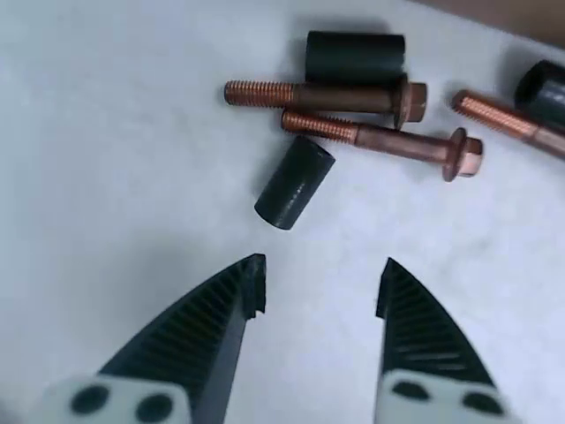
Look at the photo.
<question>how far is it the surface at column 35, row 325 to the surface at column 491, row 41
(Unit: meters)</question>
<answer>roughly 0.235m</answer>
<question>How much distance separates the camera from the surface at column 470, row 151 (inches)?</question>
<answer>About 5.4in.</answer>
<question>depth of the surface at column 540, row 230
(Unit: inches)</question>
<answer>Depth: 6.2in.</answer>
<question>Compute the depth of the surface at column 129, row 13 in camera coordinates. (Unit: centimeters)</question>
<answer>That's 15.3cm.</answer>
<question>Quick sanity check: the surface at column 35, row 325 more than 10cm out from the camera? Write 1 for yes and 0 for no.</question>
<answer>1</answer>
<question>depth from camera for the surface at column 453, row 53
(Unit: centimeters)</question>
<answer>About 14.5cm from the camera.</answer>
